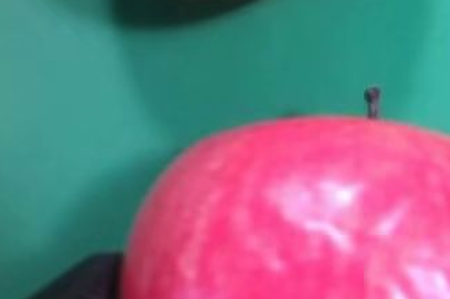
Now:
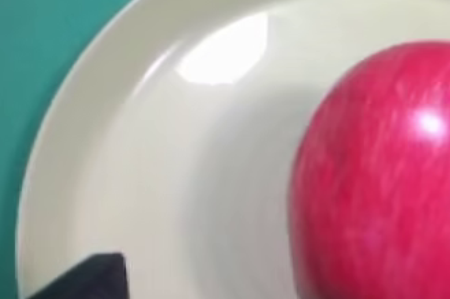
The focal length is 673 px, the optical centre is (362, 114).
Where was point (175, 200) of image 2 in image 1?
out of view
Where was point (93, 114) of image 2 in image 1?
out of view
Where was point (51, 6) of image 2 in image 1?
out of view
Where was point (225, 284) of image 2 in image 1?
out of view
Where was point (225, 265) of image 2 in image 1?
out of view
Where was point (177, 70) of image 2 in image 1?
out of view
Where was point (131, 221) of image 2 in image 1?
out of view
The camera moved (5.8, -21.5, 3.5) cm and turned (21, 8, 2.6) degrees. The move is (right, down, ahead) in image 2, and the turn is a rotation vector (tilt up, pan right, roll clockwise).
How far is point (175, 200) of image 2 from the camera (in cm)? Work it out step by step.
In image 1: out of view, so can't triangulate
Estimated depth ≈ 20.4 cm
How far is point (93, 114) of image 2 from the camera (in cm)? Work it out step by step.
In image 1: out of view, so can't triangulate
Estimated depth ≈ 20.3 cm
